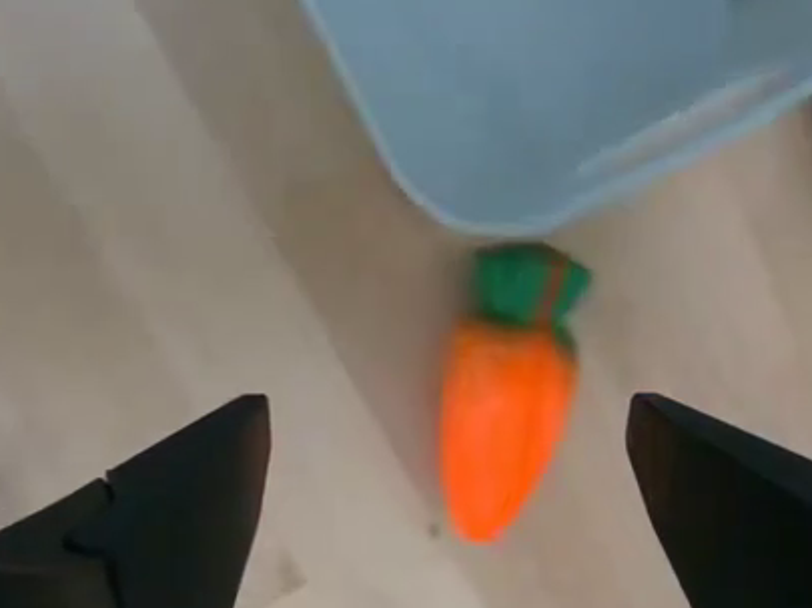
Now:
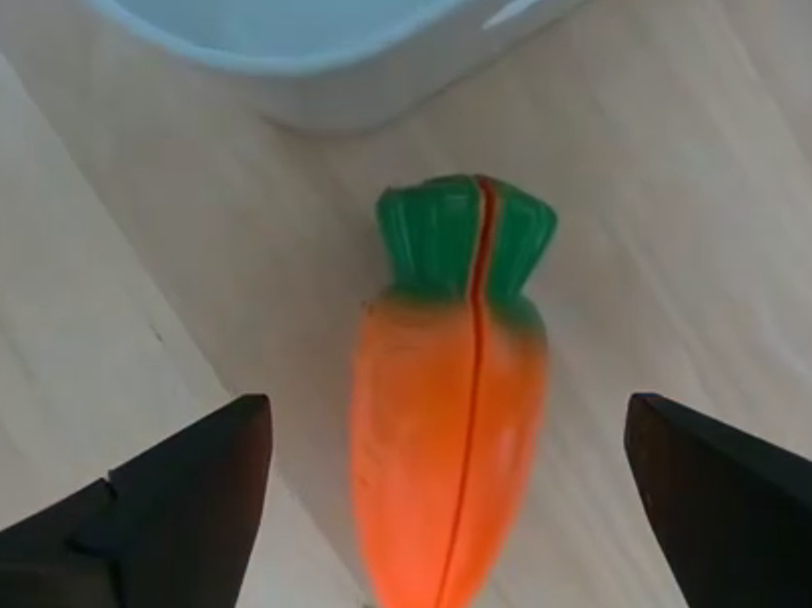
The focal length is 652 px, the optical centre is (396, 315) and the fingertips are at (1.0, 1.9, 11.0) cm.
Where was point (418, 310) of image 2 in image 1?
[501, 333]
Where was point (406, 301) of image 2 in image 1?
[491, 326]
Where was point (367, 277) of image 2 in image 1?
[452, 300]
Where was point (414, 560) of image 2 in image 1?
[483, 493]
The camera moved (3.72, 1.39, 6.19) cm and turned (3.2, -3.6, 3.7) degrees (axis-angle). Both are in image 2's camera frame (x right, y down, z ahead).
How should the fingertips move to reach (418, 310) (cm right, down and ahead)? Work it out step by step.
Match in image 1: (501, 333)
Lens distortion: small
With the camera's turn undone = (501, 333) rotated by (-3.2, 3.6, -3.7) degrees = (546, 362)
Shift in x = 546 - 418 = 128 px
Pixels from centre = 546 - 396 = 150 px
Depth = (focal length * move right - pixels from centre * move ahead) / shift = (652 * 3.72 - 150 * 6.19) / 128 = (2425.44 - 928.5) / 128 = 1496.94 / 128 = 11.7 cm
Right of the camera = (x - centre x) * depth / focal length = (418 - 396) * 11.7 / 652 = 0.4 cm
Down from the camera = (y - centre y) * depth / focal length = (310 - 315) * 11.7 / 652 = -0.1 cm
Offset = (right, down, depth) - fingertips = (0.4, -0.1, 11.7) - (1.0, 1.9, 11.0) = (-0.6, -2.0, 0.7) cm
Would the fingertips close on that exact spot? maybe
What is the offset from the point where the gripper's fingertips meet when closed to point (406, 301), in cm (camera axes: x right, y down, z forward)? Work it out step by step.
Match in image 1: (491, 326)
Lens distortion: small
With the camera's turn undone = (491, 326) rotated by (-3.2, 3.6, -3.7) degrees = (535, 355)
Shift in x = 535 - 406 = 129 px
Pixels from centre = 535 - 396 = 139 px
Depth = (focal length * move right - pixels from centre * move ahead) / shift = (652 * 3.72 - 139 * 6.19) / 129 = (2425.44 - 860.41) / 129 = 1565.03 / 129 = 12.1 cm
Right of the camera = (x - centre x) * depth / focal length = (406 - 396) * 12.1 / 652 = 0.2 cm
Down from the camera = (y - centre y) * depth / focal length = (301 - 315) * 12.1 / 652 = -0.3 cm
Offset = (right, down, depth) - fingertips = (0.2, -0.3, 12.1) - (1.0, 1.9, 11.0) = (-0.8, -2.2, 1.1) cm
Would the fingertips close on that exact spot? no
